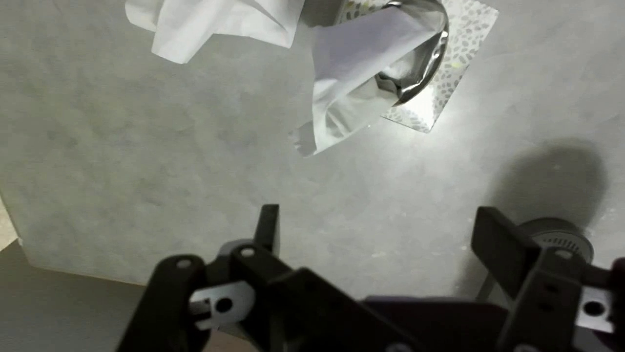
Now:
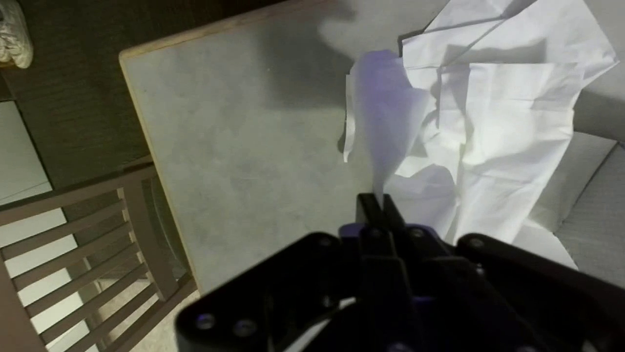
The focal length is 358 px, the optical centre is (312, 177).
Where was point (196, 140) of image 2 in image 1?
out of view
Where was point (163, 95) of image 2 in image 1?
out of view
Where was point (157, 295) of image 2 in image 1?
out of view
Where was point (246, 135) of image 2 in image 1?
out of view
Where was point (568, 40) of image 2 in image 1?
out of view
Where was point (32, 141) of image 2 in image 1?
out of view
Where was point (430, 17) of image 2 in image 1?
out of view
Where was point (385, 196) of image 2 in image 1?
on the gripper
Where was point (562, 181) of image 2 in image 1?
out of view
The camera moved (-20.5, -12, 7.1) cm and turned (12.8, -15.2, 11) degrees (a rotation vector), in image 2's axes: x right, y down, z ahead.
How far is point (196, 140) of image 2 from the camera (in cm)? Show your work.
In image 1: out of view, so can't triangulate
Depth by eye ≈ 48.2 cm
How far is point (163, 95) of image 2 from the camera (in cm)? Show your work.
In image 1: out of view, so can't triangulate
Depth by eye ≈ 47.1 cm
